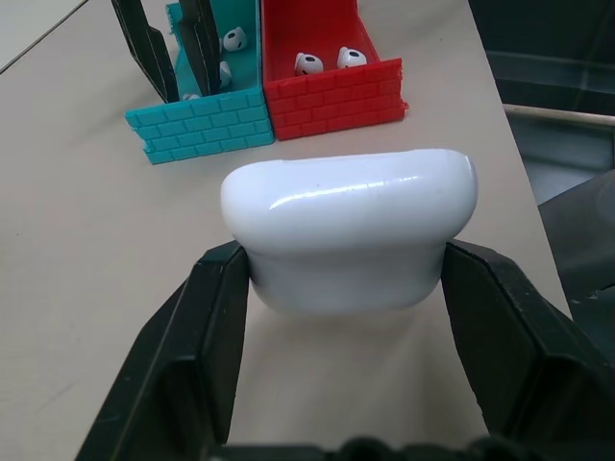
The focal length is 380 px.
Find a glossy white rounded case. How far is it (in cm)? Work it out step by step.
Position in the image: (342, 234)
Opposite edges: (239, 242), (464, 225)
Size in pixels = sqrt((464 - 239)^2 + (242 - 225)^2) = 226 px
True size: about 4.8 cm
Distance = focal length * true size / size in pixels = 380 * 4.8 / 226 = 8.1 cm
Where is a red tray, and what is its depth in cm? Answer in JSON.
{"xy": [333, 100], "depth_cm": 18.9}
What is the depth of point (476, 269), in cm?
8.0
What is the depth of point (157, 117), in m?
0.185
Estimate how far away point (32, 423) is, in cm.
12.6
